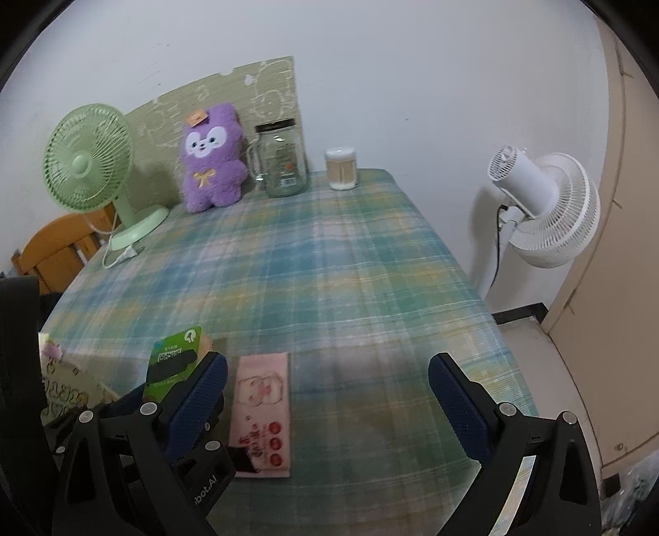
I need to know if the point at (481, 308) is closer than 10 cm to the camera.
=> nope
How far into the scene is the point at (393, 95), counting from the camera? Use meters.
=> 0.411 m
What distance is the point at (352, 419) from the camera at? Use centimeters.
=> 14.7 cm
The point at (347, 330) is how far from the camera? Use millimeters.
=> 202 mm
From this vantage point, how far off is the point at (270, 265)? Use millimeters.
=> 281 mm
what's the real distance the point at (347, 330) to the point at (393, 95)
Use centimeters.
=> 49.4 cm
